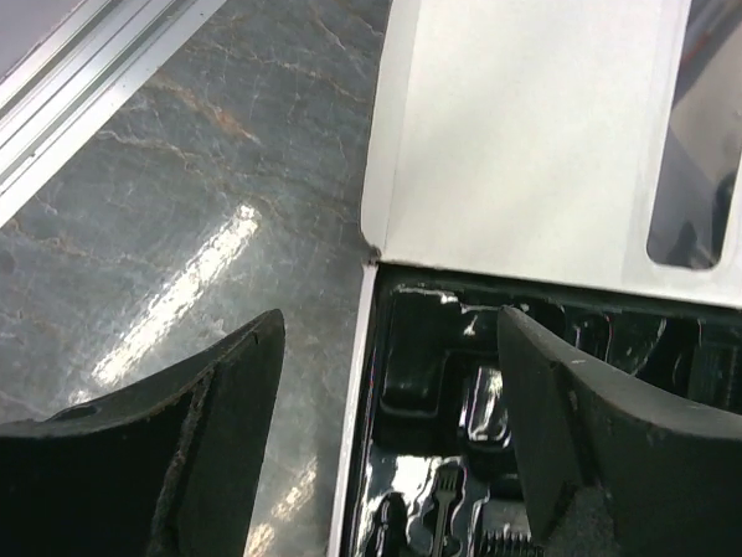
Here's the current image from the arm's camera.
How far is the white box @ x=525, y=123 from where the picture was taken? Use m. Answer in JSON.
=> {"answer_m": 0.249}
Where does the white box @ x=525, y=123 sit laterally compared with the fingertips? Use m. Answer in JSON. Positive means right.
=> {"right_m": 0.069}
